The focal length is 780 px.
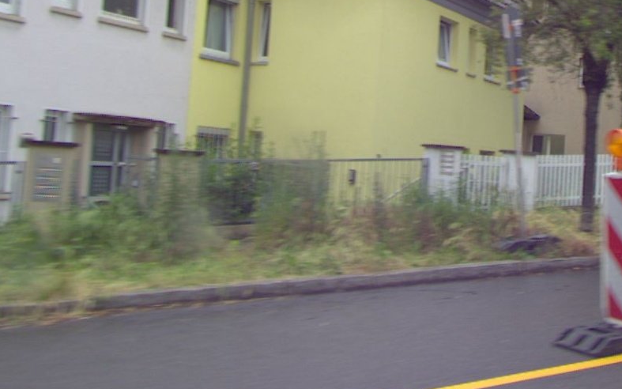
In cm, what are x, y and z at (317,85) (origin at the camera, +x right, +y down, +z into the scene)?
(16, -232, 1727)

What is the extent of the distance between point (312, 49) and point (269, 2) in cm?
169

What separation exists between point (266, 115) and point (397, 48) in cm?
342

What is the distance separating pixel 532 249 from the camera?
8.77m

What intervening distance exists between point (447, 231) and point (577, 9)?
2.97 m

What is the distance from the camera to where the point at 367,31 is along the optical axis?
16471 millimetres

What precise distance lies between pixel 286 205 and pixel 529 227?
291cm

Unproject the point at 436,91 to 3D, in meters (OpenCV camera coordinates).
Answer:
(3.03, -2.40, 18.50)

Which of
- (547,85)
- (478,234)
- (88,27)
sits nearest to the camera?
(478,234)

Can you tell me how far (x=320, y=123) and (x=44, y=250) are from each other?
1004 centimetres

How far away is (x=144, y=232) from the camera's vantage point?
8706 millimetres

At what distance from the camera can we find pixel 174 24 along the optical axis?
674 inches

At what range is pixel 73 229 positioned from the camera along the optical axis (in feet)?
27.4

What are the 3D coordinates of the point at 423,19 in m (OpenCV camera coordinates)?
(2.62, -3.92, 17.78)

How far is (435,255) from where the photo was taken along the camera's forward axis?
834cm

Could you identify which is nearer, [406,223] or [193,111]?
[406,223]

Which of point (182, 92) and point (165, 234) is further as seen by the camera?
point (182, 92)

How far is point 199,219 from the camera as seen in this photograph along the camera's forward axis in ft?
29.2

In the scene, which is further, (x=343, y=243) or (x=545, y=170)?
(x=545, y=170)

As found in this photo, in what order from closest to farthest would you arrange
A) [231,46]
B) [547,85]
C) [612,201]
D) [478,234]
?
[612,201] → [478,234] → [231,46] → [547,85]

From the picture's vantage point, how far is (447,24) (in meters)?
19.1

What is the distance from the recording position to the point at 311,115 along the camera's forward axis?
1740cm

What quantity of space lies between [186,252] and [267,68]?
33.2 ft
